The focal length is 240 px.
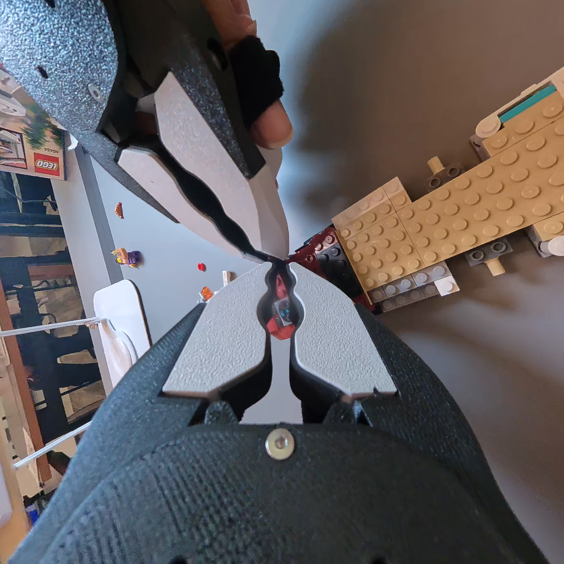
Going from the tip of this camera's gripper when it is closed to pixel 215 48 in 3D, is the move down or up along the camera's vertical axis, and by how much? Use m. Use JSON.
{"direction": "up", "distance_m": 0.067}

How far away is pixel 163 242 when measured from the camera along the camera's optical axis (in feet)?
0.918

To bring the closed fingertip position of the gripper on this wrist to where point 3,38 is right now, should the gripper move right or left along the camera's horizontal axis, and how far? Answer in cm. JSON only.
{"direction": "left", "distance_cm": 9.9}

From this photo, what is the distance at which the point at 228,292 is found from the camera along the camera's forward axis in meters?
0.102

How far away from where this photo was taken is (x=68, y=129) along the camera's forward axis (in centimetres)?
11.1

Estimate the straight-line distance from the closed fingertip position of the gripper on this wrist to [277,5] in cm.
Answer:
18.2

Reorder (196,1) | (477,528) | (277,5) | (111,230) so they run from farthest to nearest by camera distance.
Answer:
1. (111,230)
2. (277,5)
3. (196,1)
4. (477,528)

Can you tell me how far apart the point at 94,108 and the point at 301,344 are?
4.77 inches

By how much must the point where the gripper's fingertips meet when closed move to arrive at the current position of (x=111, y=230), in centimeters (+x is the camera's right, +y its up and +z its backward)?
(-25.2, 6.7, -20.6)

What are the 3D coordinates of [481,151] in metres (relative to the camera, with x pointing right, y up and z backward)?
(0.092, 0.060, -0.109)

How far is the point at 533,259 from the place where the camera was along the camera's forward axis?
0.367 feet

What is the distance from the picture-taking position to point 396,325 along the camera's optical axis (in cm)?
15.0

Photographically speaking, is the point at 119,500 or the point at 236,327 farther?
the point at 236,327

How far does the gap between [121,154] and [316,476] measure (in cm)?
14.6

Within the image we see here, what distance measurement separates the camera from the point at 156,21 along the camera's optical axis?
0.068 metres

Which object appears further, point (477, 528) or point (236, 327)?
point (236, 327)

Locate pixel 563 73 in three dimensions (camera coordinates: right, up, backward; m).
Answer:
(0.103, 0.076, -0.087)

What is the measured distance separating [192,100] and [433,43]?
0.129 m

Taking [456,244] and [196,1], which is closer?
[196,1]

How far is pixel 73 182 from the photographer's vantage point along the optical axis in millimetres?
402

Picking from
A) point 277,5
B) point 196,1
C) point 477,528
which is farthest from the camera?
point 277,5

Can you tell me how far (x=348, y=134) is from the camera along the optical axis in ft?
0.490

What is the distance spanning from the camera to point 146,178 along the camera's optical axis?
120mm

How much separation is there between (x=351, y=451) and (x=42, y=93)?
0.548 feet

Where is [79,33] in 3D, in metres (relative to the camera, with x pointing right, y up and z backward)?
(-0.063, 0.078, -0.074)

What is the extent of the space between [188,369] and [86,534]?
35mm

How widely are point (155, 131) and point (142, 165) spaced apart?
0.020 meters
